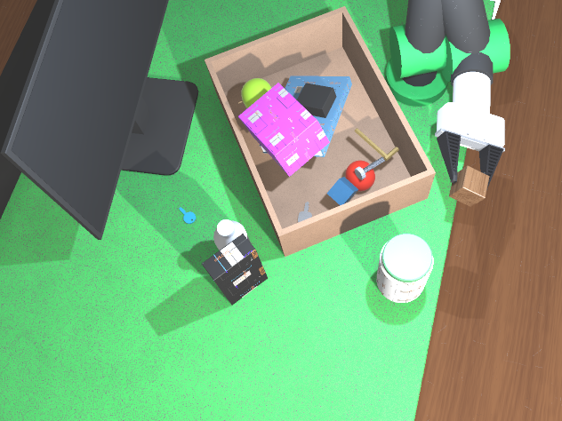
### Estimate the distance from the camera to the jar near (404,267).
~1052 millimeters

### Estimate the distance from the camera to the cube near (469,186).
~1076 millimeters

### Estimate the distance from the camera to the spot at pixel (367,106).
~1334 millimeters

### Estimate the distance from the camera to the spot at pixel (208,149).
~1335 millimeters

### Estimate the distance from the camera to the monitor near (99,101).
~1103 millimeters

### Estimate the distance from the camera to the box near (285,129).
~1138 millimeters

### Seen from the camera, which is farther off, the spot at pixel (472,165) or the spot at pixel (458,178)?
the spot at pixel (472,165)

